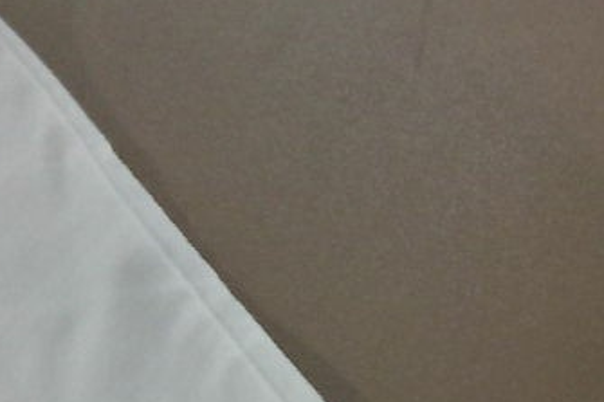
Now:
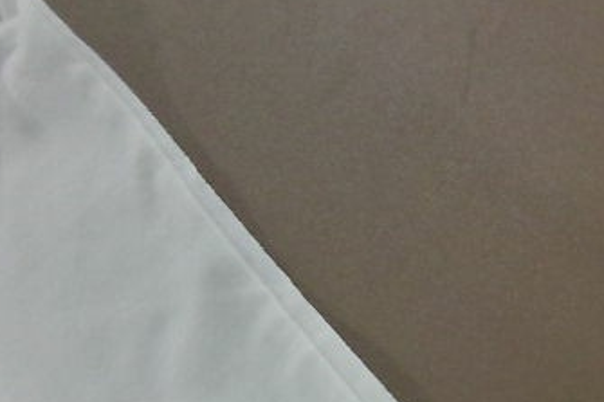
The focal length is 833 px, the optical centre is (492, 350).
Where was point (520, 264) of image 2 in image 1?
[482, 251]
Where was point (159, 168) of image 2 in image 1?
[70, 148]
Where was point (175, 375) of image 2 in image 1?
[83, 387]
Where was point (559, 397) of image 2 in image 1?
out of view
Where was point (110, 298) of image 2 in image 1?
[12, 298]
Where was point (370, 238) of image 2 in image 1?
[309, 225]
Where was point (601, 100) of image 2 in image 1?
[576, 59]
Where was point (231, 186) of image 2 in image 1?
[151, 167]
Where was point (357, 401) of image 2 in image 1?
out of view
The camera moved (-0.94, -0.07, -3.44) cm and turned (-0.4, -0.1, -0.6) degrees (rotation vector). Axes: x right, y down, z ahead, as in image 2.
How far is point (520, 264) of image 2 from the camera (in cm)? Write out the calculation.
Match in image 1: (482, 251)
Lens distortion: small
With the camera's turn undone = (482, 251) rotated by (0.4, 0.1, 0.6) degrees = (485, 245)
Disparity in x = 485 - 520 = -35 px
Pixels from centre = 485 - 492 = -7 px
Depth = (focal length * move right - pixels from centre * move ahead) / disparity = (833 * (-0.94) - (-7) * (-3.44)) / (-35) = (-783.02 - 24.08) / (-35) = -807.1 / (-35) = 23.1 cm
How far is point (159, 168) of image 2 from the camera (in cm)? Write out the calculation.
Match in image 1: (70, 148)
Lens distortion: small
With the camera's turn undone = (70, 148) rotated by (0.4, 0.1, 0.6) degrees = (73, 138)
Disparity in x = 73 - 159 = -86 px
Pixels from centre = 73 - 492 = -419 px
Depth = (focal length * move right - pixels from centre * move ahead) / disparity = (833 * (-0.94) - (-419) * (-3.44)) / (-86) = (-783.02 - 1441.36) / (-86) = -2224.38 / (-86) = 25.9 cm
